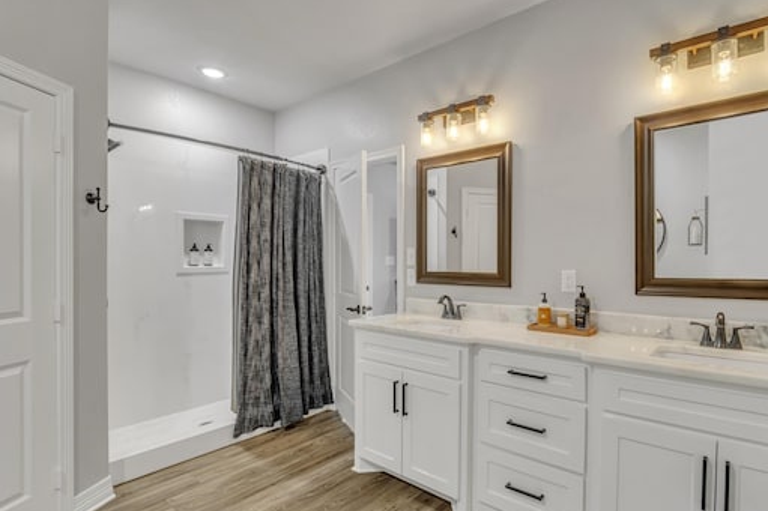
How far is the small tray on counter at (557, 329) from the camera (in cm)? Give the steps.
Edge pixels: (526, 328), (597, 331)
Physical size ≈ 36.4 cm
Size in pixels = √((597 - 526)² + (331 - 328)²) = 71 px
Focal length ≈ 410 px
Distance = focal length × physical size / size in pixels = 410 × 36.4 / 71 = 210.2 cm
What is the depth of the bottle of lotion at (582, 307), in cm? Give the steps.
Edge pixels: (581, 285), (581, 329)
Physical size ≈ 22.4 cm
Size in pixels = 329 - 285 = 44 px
Distance = focal length × physical size / size in pixels = 410 × 22.4 / 44 = 208.7 cm
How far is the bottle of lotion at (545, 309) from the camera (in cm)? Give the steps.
Edge pixels: (544, 292), (544, 325)
Physical size ≈ 18.4 cm
Size in pixels = 325 - 292 = 33 px
Distance = focal length × physical size / size in pixels = 410 × 18.4 / 33 = 228.6 cm
